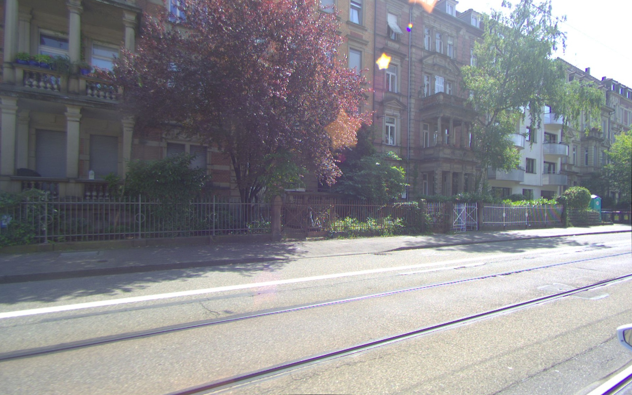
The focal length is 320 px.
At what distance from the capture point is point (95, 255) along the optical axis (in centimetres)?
752

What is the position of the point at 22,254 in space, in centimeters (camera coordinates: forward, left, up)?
(746, 680, -120)

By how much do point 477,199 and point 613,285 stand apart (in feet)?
39.9

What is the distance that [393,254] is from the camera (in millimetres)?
9449

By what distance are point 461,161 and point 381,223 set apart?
1237cm

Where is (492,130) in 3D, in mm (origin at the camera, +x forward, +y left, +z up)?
(20151, -10845, 4127)

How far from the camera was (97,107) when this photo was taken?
39.7 feet

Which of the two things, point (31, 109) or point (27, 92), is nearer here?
point (27, 92)

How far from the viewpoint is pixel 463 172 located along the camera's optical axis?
24.6 m

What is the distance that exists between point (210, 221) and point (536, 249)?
35.3 feet

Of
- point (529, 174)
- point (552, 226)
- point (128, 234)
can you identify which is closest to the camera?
point (128, 234)

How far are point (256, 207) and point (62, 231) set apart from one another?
224 inches

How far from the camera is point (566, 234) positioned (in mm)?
16506

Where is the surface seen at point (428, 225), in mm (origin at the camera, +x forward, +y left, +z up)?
(15390, -5203, -1177)

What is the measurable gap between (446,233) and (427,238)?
2.41 meters

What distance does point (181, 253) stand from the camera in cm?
811

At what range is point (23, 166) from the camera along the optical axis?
37.7 ft

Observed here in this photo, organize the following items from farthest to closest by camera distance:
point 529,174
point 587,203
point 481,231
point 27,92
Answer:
1. point 529,174
2. point 587,203
3. point 481,231
4. point 27,92

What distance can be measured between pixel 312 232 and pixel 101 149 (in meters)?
9.75

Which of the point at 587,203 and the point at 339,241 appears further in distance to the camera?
the point at 587,203

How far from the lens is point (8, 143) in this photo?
10.8 meters

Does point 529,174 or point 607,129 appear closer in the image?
point 529,174

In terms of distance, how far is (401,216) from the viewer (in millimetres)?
15032
